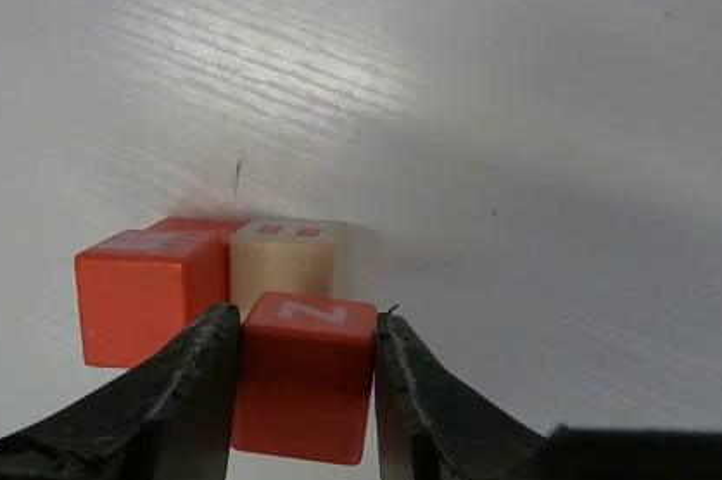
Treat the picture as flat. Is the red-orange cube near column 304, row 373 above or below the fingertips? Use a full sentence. The red-orange cube near column 304, row 373 appears below the fingertips in the picture.
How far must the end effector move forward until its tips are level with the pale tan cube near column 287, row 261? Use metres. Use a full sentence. The fingertips would draw even with the pale tan cube near column 287, row 261 after a forward move of 0.04 m.
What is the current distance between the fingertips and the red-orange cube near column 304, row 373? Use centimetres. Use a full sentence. Measured at the fingertips, my distance to the red-orange cube near column 304, row 373 is 1 cm.
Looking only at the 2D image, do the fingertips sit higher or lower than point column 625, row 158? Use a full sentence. In the 2D image, the fingertips appear lower than point column 625, row 158.
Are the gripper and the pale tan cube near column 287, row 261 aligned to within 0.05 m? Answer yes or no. yes
